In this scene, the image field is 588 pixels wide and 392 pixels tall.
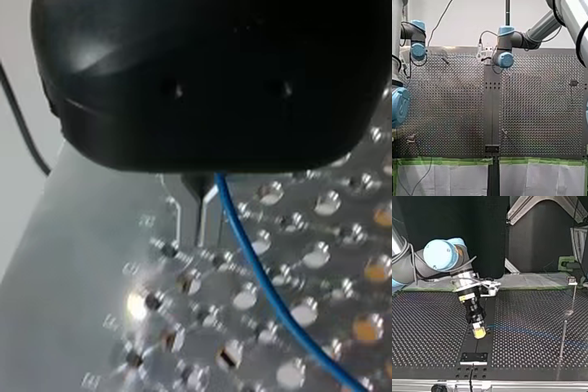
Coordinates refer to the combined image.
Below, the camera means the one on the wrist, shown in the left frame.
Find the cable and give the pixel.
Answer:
(271, 293)

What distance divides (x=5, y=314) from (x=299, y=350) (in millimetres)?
110

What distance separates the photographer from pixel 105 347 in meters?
0.175

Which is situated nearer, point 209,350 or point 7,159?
point 209,350

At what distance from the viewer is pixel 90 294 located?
0.184 m

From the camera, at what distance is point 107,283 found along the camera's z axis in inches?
7.28

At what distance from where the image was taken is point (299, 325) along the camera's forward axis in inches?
6.34

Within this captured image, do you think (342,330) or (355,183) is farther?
(355,183)

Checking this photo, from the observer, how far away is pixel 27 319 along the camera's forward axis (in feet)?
0.606

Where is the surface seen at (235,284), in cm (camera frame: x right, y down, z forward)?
(1.4, 3.2, 17.8)

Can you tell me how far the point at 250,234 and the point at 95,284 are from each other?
0.062 meters

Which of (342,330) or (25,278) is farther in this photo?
(25,278)

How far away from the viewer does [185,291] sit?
0.589 ft

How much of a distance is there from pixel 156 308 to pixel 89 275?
0.099 ft

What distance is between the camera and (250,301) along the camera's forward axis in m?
0.175

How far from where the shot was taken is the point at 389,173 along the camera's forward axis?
186mm

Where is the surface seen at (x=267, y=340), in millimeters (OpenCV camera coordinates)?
(24, 49, 168)

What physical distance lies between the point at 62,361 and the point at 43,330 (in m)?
0.015
